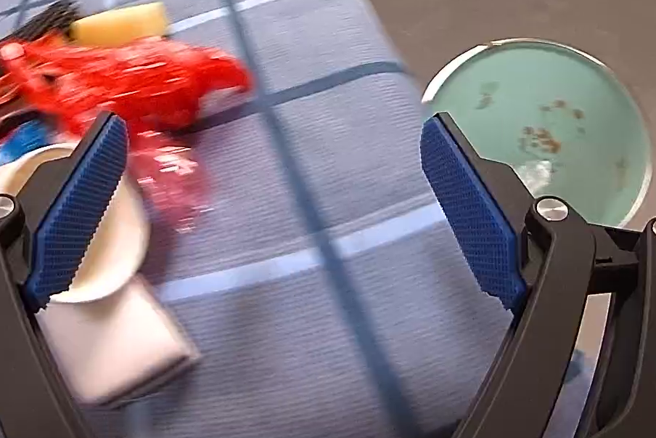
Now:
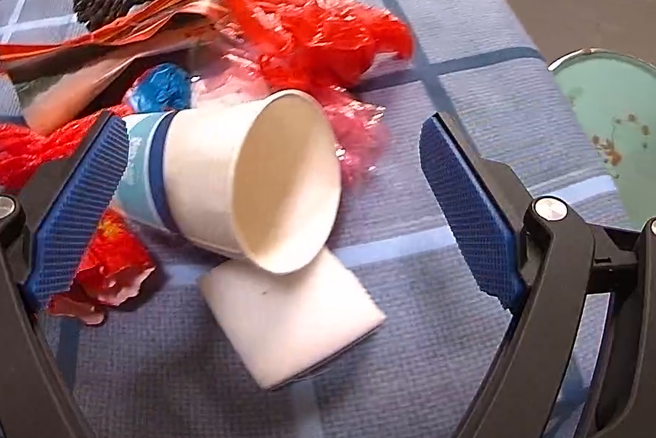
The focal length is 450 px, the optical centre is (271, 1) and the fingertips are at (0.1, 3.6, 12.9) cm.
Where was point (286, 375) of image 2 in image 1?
[101, 395]
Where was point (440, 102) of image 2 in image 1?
[277, 133]
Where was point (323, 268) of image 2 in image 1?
[130, 301]
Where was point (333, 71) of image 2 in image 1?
[146, 117]
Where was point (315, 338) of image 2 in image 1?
[120, 364]
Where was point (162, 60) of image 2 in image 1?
[26, 118]
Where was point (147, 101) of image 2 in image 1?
[8, 157]
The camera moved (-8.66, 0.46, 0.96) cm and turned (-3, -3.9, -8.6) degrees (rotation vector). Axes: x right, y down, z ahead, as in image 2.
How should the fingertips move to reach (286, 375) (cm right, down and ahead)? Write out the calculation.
In image 1: (101, 395)
Lens distortion: too large to triangulate
Estimated depth ≈ 11.9 cm
Right of the camera ≈ 0.5 cm
Down from the camera ≈ 13.4 cm
From the fingertips = (right, down, depth) - fingertips = (0.5, 13.4, 11.9) - (0.1, 3.6, 12.9) = (0.4, 9.8, -1.0) cm
Is that point where the fingertips would close? no
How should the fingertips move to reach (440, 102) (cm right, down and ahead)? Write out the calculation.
In image 1: (277, 133)
Lens distortion: too large to triangulate
Estimated depth ≈ 23.8 cm
Right of the camera ≈ 9.6 cm
Down from the camera ≈ 5.7 cm
From the fingertips = (right, down, depth) - fingertips = (9.6, 5.7, 23.8) - (0.1, 3.6, 12.9) = (9.5, 2.1, 10.9) cm
Is that point where the fingertips would close? no
